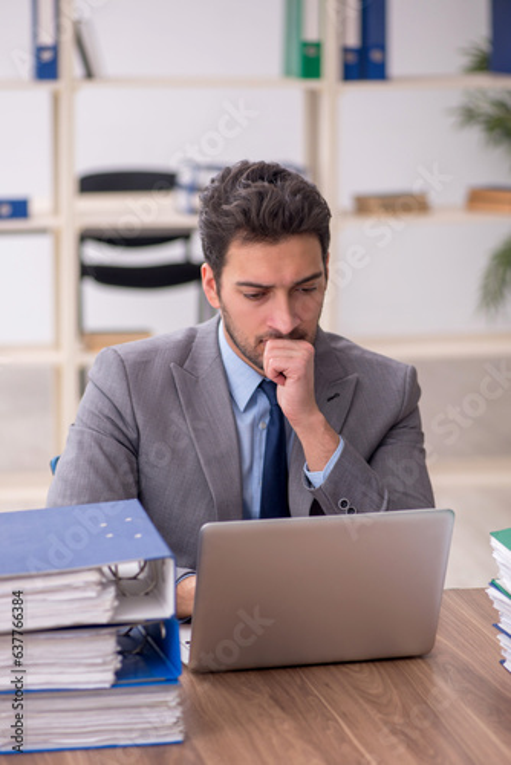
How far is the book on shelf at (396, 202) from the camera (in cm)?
409.0
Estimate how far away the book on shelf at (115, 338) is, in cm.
402.0
